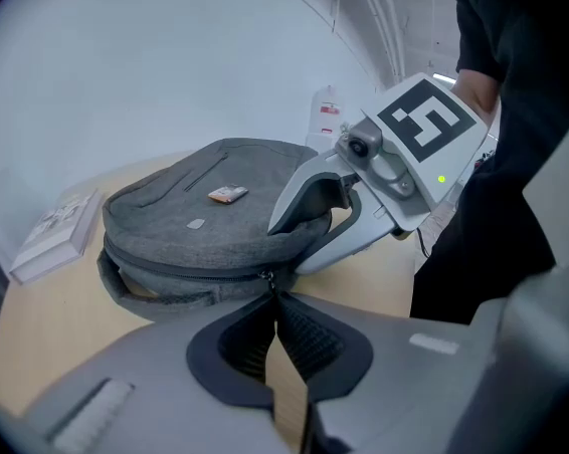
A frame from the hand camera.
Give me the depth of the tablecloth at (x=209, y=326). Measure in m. no tablecloth in this image
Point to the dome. not in view
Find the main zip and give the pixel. (x=190, y=273)
